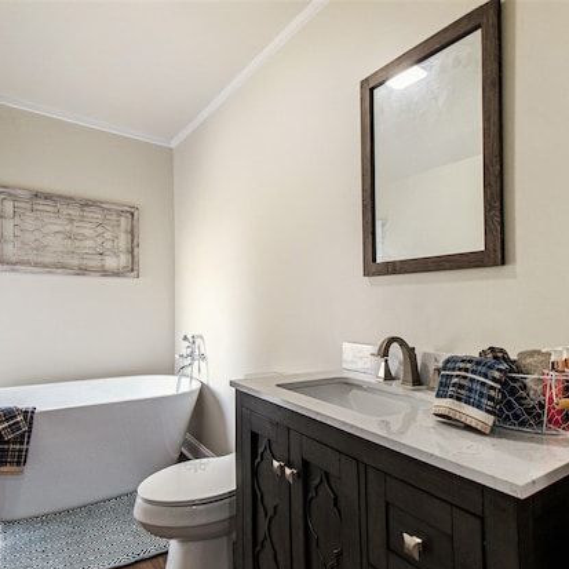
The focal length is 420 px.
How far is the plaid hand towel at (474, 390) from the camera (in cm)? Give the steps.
Edges: (482, 357), (464, 426)
Real size ≈ 16.3 cm
Apparent size = √((482 − 464)² + (426 − 357)²) = 71 px
Distance = focal length × real size ÷ apparent size = 420 × 16.3 ÷ 71 = 96.4 cm
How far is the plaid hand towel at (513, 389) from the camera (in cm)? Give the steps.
Edges: (501, 347), (522, 430)
Real size ≈ 18.9 cm
Apparent size = √((522 − 501)² + (430 − 347)²) = 86 px
Distance = focal length × real size ÷ apparent size = 420 × 18.9 ÷ 86 = 92.3 cm
